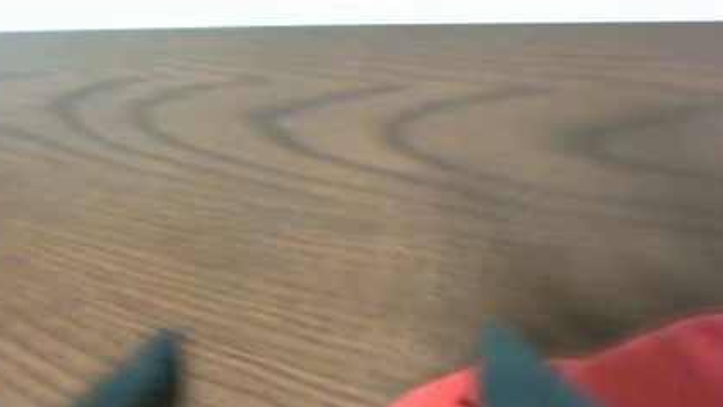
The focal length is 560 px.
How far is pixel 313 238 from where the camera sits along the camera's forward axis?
0.302m

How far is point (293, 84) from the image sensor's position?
0.378 metres

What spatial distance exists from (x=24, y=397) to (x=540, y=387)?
303mm

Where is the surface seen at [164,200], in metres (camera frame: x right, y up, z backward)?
(-0.124, 0.002, -0.344)

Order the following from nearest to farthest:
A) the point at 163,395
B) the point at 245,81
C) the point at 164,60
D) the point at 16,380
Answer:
the point at 163,395 → the point at 16,380 → the point at 245,81 → the point at 164,60

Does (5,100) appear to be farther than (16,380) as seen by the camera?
Yes

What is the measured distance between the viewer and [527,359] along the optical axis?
0.268 feet

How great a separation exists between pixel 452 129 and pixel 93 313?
0.754ft

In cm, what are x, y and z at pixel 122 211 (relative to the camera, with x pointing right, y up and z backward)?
(-15.4, -0.5, -34.8)

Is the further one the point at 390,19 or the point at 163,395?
the point at 390,19

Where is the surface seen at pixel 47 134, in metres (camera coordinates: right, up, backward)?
(-0.245, 0.054, -0.414)

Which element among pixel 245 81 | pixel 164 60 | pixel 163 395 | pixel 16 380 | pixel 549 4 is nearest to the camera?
pixel 163 395

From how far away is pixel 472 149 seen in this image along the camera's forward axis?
312mm

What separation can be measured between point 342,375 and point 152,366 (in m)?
0.186

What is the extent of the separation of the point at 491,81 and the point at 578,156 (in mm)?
74

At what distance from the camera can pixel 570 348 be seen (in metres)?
0.243

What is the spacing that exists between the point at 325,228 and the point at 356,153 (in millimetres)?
53

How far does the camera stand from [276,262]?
11.78 inches

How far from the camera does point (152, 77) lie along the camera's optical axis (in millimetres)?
422

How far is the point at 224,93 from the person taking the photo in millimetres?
391

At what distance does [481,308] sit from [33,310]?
0.255 meters

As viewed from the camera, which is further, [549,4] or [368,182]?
[549,4]

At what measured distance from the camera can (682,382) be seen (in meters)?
0.198
